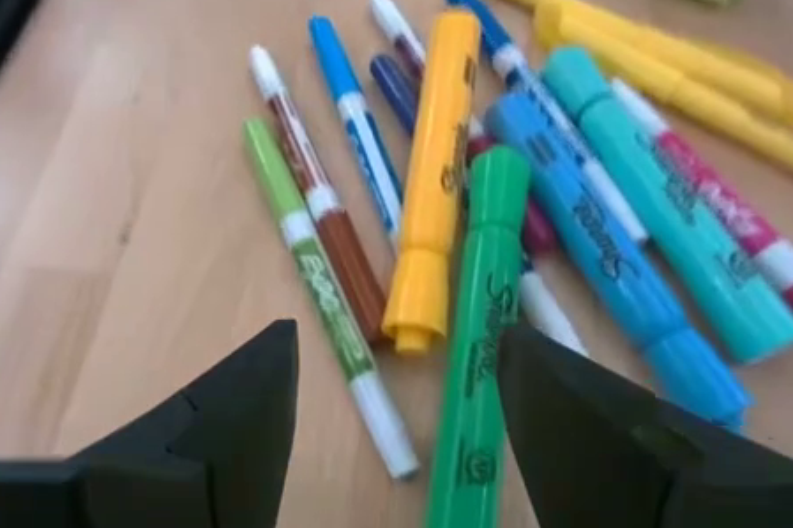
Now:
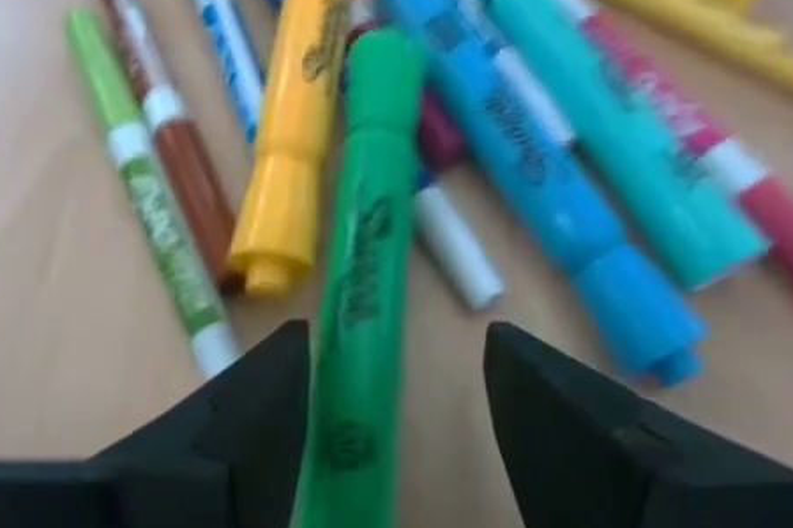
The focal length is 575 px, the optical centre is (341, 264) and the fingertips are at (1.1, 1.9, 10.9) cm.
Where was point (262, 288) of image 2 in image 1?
[408, 351]
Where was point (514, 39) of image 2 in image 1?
[599, 153]
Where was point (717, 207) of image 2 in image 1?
[765, 300]
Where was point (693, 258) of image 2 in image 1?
[742, 340]
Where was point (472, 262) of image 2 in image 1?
[564, 334]
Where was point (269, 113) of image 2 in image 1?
[408, 215]
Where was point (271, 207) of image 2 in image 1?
[413, 290]
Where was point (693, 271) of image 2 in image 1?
[742, 351]
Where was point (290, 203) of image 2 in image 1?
[427, 287]
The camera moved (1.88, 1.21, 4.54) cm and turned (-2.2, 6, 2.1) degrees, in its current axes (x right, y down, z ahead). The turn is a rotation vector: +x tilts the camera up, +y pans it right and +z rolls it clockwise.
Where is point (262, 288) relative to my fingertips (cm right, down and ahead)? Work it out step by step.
In image 1: (408, 351)
Lens distortion: small
Corrected for the turn = (408, 351) rotated by (2.2, -6, -2.1) degrees = (350, 327)
Shift in x = 350 − 262 = 88 px
Pixels from centre = 350 − 341 = 9 px
Depth = (focal length × move right − pixels from centre × move ahead) / shift = (575 × 1.88 − 9 × 4.54) / 88 = (1081 − 40.86) / 88 = 1040.14 / 88 = 11.8 cm
Right of the camera = (x − centre x) × depth / focal length = (262 − 341) × 11.8 / 575 = -1.6 cm
Down from the camera = (y − centre y) × depth / focal length = (288 − 264) × 11.8 / 575 = 0.5 cm
From the fingertips = (right, down, depth) − fingertips = (-1.6, 0.5, 11.8) − (1.1, 1.9, 10.9) = (-2.7, -1.4, 0.9) cm
Would closing now pinch that exact spot? maybe
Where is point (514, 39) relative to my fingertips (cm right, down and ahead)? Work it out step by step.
In image 1: (599, 153)
Lens distortion: small
Corrected for the turn = (599, 153) rotated by (2.2, -6, -2.1) degrees = (527, 127)
Shift in y = 127 − 39 = 88 px
Pixels from centre = 127 − 264 = -137 px
Depth = (focal length × move down − pixels from centre × move ahead) / shift = (575 × 1.21 − (-137) × 4.54) / 88 = (695.75 − (-621.98)) / 88 = 1317.73 / 88 = 15.0 cm
Right of the camera = (x − centre x) × depth / focal length = (514 − 341) × 15.0 / 575 = 4.5 cm
Down from the camera = (y − centre y) × depth / focal length = (39 − 264) × 15.0 / 575 = -5.9 cm
From the fingertips = (right, down, depth) − fingertips = (4.5, -5.9, 15.0) − (1.1, 1.9, 10.9) = (3.4, -7.8, 4.1) cm
Would closing now pinch that exact spot? no
